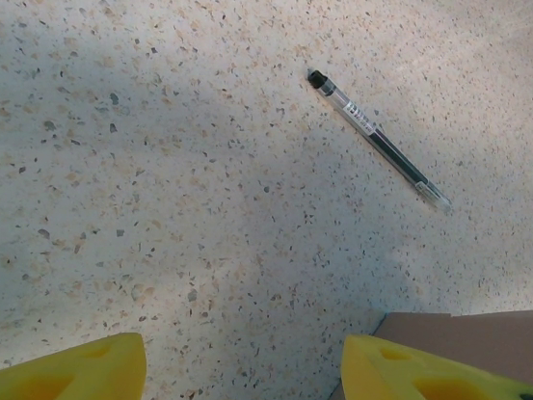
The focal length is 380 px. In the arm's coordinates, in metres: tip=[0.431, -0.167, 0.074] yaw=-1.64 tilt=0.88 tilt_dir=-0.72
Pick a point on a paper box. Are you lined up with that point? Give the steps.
Paper box: at (479, 333)
Spot straight below the gripper: (149, 329)
Offset right in the image ≈ 0.135 m
Offset up in the image ≈ -0.006 m
Image right, in the arm's axes = (cos(yaw), sin(yaw)) = (cos(-1.64), sin(-1.64)) = (-0.069, -0.998)
Image up, in the arm's axes = (-sin(yaw), cos(yaw)) = (0.998, -0.069)
Move = offset right × image right + offset up × image up = 0.135 × (-0.069, -0.998) + (-0.006) × (0.998, -0.069) = (-0.015, -0.134) m
Goal = tip + move = (0.431, -0.167) + (-0.015, -0.134) = (0.416, -0.301) m
Length of the move = √((-0.015)² + (-0.134)²) = 0.135 m
Lined up (within 0.02 m)? 0.135 ≥ 0.02, so no
